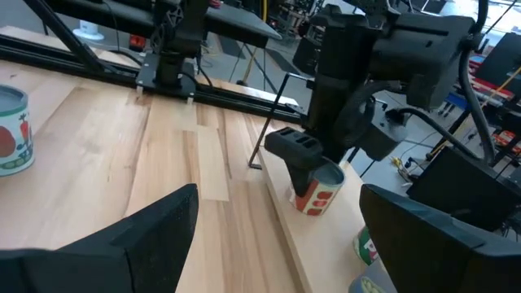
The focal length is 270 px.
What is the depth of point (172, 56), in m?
0.556
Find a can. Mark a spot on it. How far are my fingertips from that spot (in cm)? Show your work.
Where the fingertips would meet: pixel (284, 192), depth ≈ 10.9 cm
Can: pixel (17, 155), depth ≈ 30.7 cm
Forward = object depth - fingertip depth = 30.7 - 10.9 = 19.8 cm
Right of the fingertips ≈ -29.3 cm
Down from the fingertips ≈ -0.9 cm
Distance = √(forward² + right² + down²) = √(19.8² + (-29.3)² + (-0.9)²) = 35.4 cm
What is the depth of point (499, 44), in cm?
226.8
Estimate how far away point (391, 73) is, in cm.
24.2
